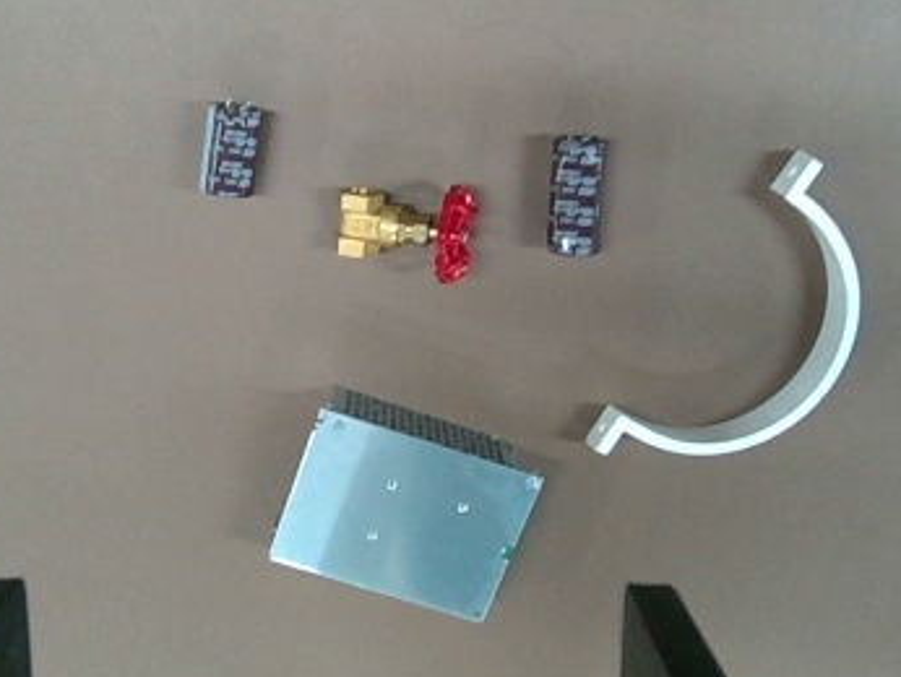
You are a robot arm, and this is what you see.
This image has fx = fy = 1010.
Horizontal move in the image needed to bring the white C-shaped clip to the metal box at pixel (412, 506): left.
Moving the red valve handle over to the white C-shaped clip requires a horizontal shift in the frame to the right.
The metal box at pixel (412, 506) is the target; the vertical direction the red valve handle needs to travel in the image is down.
The vertical direction in the picture that takes the red valve handle to the white C-shaped clip is down.
